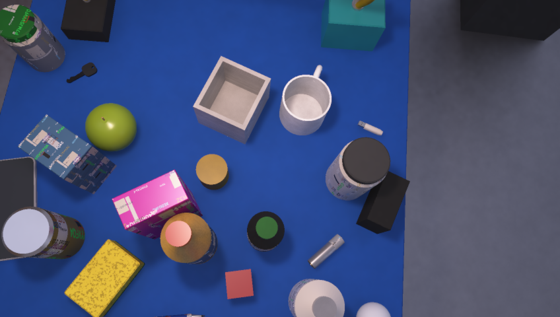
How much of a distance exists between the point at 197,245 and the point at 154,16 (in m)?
0.462

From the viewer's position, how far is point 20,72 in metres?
0.750

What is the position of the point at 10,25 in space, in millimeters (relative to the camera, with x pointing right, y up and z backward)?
(-402, 199, -648)

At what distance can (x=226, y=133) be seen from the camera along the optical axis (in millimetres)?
731

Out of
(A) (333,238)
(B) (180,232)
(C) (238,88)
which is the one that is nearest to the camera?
(B) (180,232)

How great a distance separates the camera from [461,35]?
1.786m

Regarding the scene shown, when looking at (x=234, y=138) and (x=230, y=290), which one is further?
(x=234, y=138)

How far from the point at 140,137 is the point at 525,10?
1.550 meters

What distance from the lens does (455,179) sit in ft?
5.345

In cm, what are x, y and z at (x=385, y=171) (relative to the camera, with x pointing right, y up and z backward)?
(14.6, -1.8, -60.1)

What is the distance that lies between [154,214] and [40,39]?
0.363 metres

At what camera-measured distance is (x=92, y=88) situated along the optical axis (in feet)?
2.465

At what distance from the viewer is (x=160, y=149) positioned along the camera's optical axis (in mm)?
732

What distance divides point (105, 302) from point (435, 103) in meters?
1.440

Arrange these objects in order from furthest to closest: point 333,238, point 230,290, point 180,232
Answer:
point 333,238 → point 230,290 → point 180,232

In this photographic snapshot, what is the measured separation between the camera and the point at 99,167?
2.183 feet

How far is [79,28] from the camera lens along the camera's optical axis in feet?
2.416

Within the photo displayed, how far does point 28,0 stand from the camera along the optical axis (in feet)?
5.558

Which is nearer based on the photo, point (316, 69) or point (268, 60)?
point (316, 69)

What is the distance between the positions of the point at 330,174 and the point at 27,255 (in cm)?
43.8

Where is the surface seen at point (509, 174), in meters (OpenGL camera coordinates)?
(0.872, -0.062, -1.648)

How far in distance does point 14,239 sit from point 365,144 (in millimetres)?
484

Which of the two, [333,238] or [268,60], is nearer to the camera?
[333,238]
